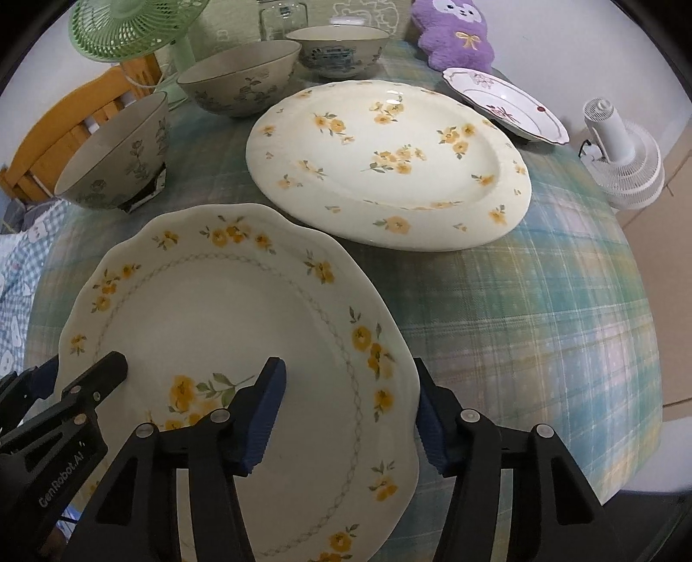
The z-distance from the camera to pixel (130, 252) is 12.0 centimeters.
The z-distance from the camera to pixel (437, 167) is 17.7 centimeters.
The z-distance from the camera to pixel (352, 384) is 11.0 centimeters.
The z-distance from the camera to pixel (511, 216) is 12.7 centimeters.
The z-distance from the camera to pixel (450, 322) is 14.0 centimeters.
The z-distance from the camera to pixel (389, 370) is 9.9 centimeters.
